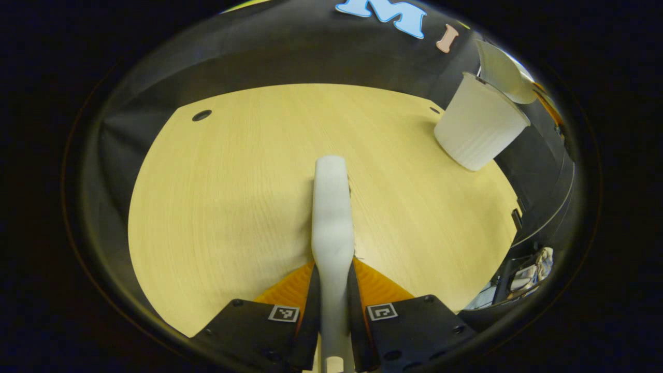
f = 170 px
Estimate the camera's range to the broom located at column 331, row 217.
13.3 centimetres
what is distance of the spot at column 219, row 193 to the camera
18.9 centimetres
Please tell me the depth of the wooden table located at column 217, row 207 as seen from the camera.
17.8 centimetres
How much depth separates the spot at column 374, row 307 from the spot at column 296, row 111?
26.1 centimetres
